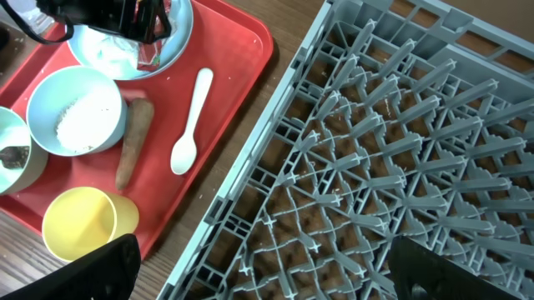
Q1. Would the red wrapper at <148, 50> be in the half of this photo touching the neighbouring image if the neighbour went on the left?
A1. yes

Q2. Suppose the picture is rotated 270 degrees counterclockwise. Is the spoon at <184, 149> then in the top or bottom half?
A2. top

